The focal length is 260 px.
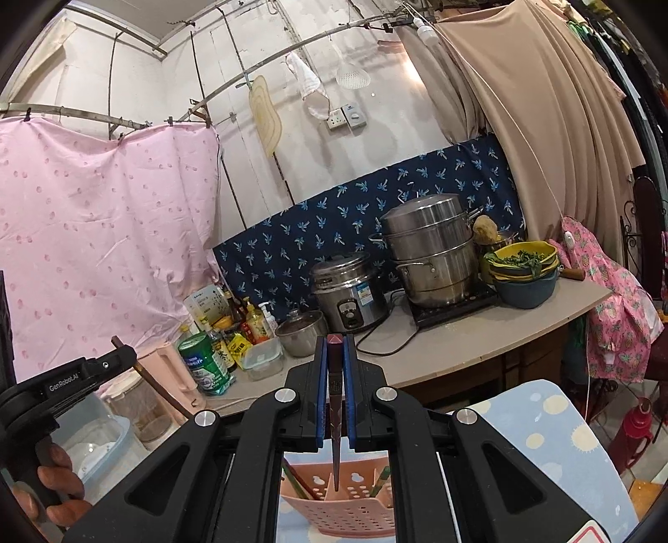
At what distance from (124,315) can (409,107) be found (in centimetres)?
146.2

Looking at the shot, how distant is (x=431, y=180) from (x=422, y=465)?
1113mm

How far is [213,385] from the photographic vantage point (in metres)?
0.775

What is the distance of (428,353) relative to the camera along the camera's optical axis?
0.638 metres

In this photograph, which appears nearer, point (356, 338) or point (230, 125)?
point (356, 338)

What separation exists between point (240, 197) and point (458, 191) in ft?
3.450

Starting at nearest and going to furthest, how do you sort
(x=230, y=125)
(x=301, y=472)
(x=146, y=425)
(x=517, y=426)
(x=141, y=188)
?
(x=301, y=472) < (x=517, y=426) < (x=146, y=425) < (x=141, y=188) < (x=230, y=125)

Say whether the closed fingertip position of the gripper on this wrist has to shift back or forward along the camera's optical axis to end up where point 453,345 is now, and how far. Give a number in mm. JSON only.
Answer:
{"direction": "forward", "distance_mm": 493}

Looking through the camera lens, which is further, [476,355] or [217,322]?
[217,322]

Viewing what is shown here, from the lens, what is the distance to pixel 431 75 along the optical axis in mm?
844

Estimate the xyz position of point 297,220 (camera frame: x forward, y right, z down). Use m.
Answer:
(1.109, -0.168, -0.263)

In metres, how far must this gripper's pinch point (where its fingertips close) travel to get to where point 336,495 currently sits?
0.293

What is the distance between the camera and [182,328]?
0.909 meters

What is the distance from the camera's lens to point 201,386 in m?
0.771

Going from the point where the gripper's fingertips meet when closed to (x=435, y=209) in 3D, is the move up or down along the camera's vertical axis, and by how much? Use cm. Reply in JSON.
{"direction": "up", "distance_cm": 23.3}

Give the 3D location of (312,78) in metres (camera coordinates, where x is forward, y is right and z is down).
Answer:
(0.798, -0.093, -0.804)

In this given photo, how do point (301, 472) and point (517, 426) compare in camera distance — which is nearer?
point (301, 472)

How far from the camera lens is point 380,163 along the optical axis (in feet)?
3.627

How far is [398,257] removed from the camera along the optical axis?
2.559 ft

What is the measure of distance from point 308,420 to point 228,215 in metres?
1.374

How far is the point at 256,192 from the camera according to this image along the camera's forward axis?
1.215 meters

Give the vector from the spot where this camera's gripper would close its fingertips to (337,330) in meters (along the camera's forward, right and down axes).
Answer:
(0.793, 0.007, 0.141)

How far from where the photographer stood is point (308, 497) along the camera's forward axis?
0.278m

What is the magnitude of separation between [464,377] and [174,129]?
1543 millimetres

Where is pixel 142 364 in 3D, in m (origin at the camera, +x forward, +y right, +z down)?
(0.549, -0.545, 0.235)

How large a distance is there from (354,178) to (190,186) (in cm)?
78.1

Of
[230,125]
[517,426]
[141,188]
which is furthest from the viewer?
[230,125]
